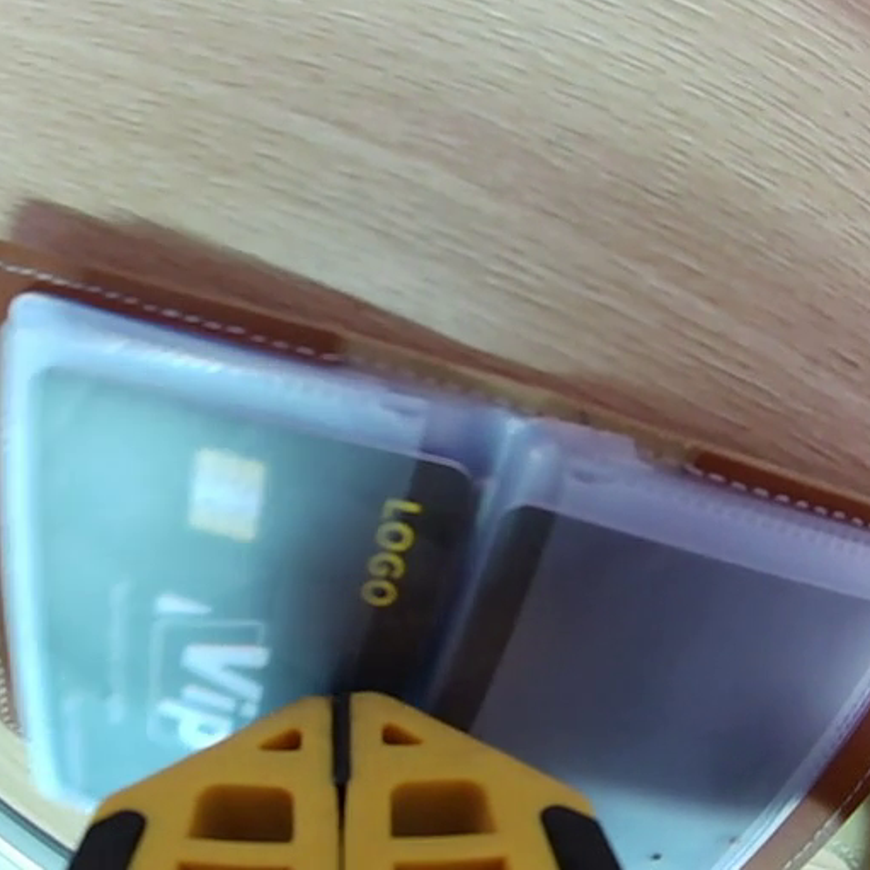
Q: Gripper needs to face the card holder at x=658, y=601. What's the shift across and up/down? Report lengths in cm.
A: 3.3 to the right; 2.9 up
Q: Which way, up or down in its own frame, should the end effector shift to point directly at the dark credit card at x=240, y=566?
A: up
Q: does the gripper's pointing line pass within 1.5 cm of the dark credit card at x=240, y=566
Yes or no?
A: No
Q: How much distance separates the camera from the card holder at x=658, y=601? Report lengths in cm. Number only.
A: 7.1
